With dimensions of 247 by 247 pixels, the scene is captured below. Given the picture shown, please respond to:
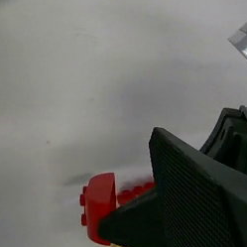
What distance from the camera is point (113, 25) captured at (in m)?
0.403

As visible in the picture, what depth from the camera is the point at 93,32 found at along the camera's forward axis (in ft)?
1.272

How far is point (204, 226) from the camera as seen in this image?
0.100 m

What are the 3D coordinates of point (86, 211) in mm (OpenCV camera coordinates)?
(-26, 61, 277)

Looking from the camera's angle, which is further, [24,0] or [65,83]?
[65,83]

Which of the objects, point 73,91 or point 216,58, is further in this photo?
point 216,58

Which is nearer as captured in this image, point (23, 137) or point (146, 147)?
point (23, 137)

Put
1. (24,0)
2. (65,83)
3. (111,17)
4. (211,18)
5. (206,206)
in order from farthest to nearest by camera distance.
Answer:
(211,18)
(111,17)
(65,83)
(24,0)
(206,206)

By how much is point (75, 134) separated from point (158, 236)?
14.5 centimetres

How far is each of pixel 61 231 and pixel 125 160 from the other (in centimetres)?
9.7

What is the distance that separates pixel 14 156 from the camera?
1.100 ft

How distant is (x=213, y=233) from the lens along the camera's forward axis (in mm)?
95

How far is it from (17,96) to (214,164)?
0.256 m

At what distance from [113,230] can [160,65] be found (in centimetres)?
22.8

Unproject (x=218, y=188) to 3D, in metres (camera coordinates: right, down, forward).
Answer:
(0.021, 0.014, 0.093)

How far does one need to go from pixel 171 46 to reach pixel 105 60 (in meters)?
0.096

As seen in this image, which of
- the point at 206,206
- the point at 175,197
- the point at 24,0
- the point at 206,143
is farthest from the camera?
the point at 24,0

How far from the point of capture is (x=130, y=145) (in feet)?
1.367

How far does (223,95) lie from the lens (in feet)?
1.672

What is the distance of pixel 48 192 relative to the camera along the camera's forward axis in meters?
0.356

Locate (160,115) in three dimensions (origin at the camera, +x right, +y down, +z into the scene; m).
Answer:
(0.039, -0.009, 0.443)

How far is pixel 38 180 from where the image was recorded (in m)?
0.350

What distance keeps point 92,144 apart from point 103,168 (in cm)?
2.7
